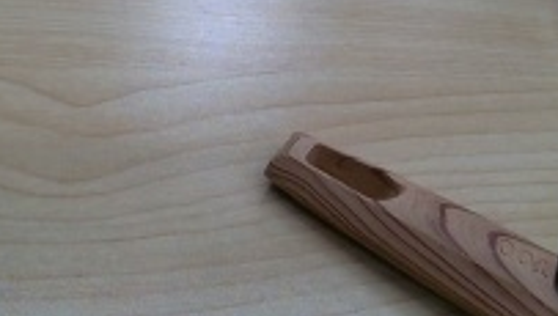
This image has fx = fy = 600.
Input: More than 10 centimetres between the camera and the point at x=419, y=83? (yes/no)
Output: Yes
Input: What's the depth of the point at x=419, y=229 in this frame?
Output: Around 14.0 centimetres
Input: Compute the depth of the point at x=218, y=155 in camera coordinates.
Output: Around 15.5 centimetres
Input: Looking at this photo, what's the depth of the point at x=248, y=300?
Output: Around 13.0 centimetres
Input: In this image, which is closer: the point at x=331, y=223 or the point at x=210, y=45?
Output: The point at x=331, y=223
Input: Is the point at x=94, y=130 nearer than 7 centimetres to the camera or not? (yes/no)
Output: No
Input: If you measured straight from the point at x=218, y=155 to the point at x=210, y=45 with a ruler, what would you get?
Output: Around 4.5 centimetres
